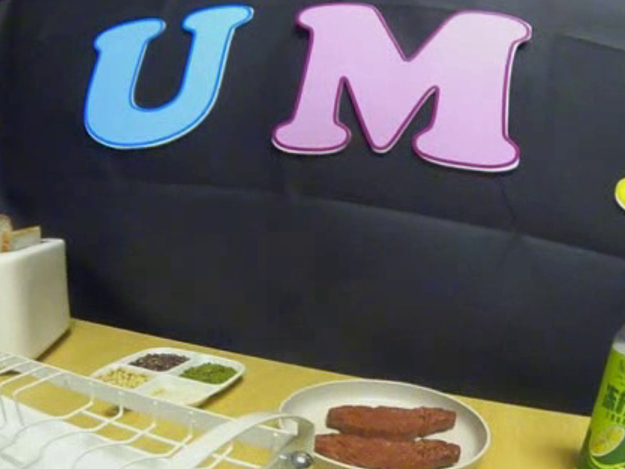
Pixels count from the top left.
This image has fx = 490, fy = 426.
Question: How far is point (472, 309) located from the small divided tray at (170, 375) in millimetres? No need to be exact. Answer in JSON.
Answer: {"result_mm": 407}

Question: how far is it point (102, 340) to the toaster at (5, 295)
In millimetres, please. No need to be exact. Answer in JSON.
Answer: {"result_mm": 216}

Question: Depth of the small divided tray at (170, 375) from the viewer in millimetres? No need to be exact. Answer in JSON.
Answer: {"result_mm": 528}

Question: Camera distance of the toaster at (5, 295) in millimetres? No need to be exact. Answer in JSON.
Answer: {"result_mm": 511}

Question: Camera-to-point (349, 237) range in millimetres? No need to be exact. Answer in JSON.
Answer: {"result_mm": 686}

Question: Point (233, 192) is how far from the camera in millimetres? No need to be exact. Answer in JSON.
Answer: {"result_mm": 735}

Question: Estimate how far from the lens point (102, 340) is. In millimetres, please. No need to be exact. Answer in JSON.
Answer: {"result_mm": 689}

Question: What distance separates point (147, 327) from the camera in millimetres? No need to be exact. Answer in JSON.
Answer: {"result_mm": 775}

